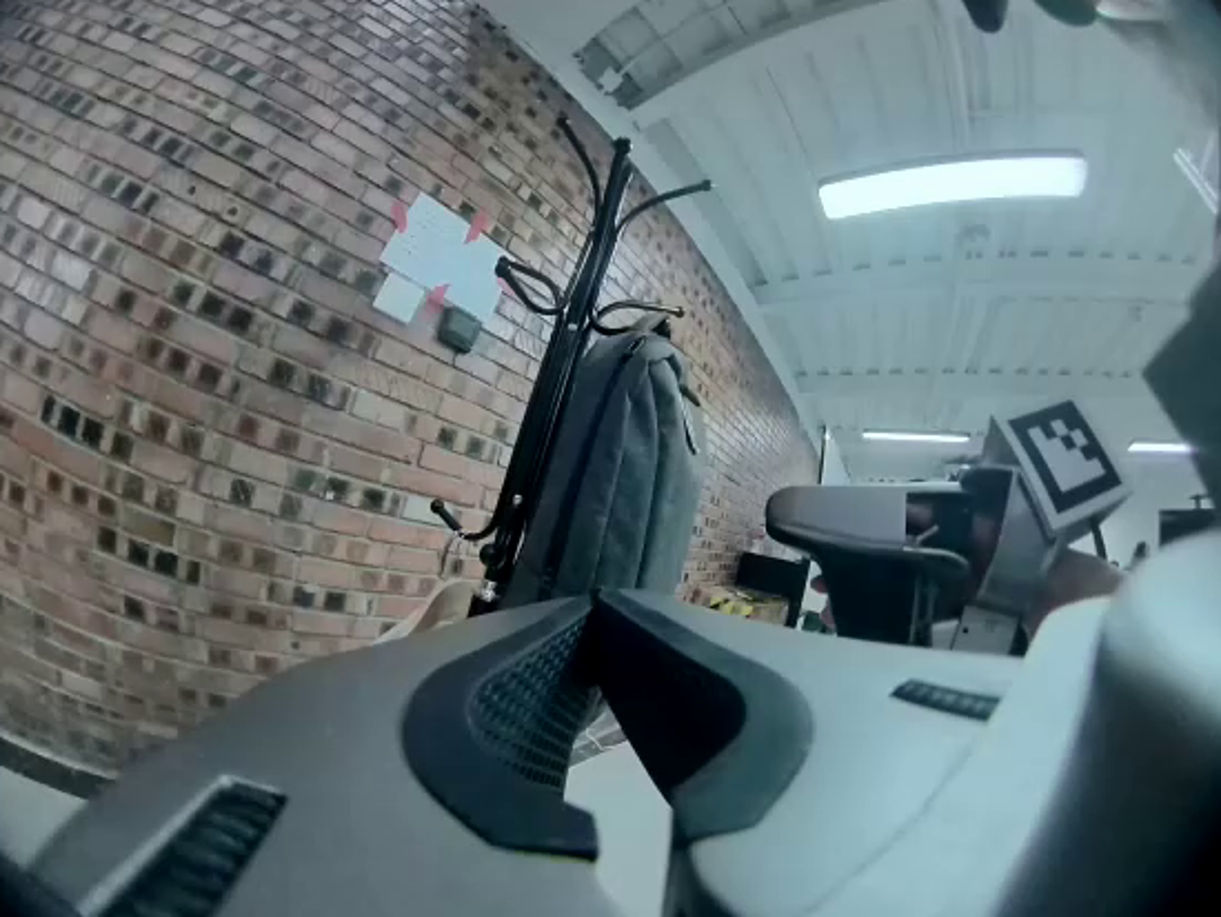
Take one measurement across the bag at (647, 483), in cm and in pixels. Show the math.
Real size ≈ 15.5 cm
Endpoints: (551, 450), (700, 501)
Size in the image = √((700 - 551)² + (501 - 450)²) = 157 px
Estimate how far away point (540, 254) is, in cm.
90.9
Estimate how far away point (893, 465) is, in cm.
313.4
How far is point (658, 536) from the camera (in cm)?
28.8
